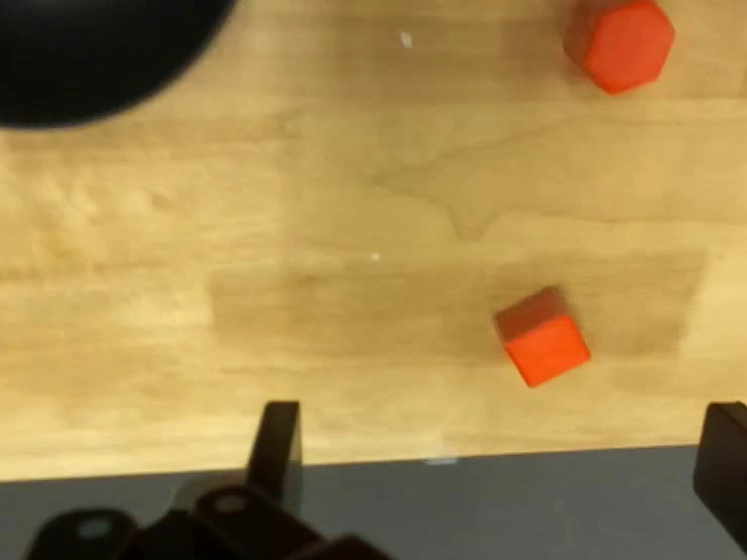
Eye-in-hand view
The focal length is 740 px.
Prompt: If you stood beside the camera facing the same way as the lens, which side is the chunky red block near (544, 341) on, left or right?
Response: right

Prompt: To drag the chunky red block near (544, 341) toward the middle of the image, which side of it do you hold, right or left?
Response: left

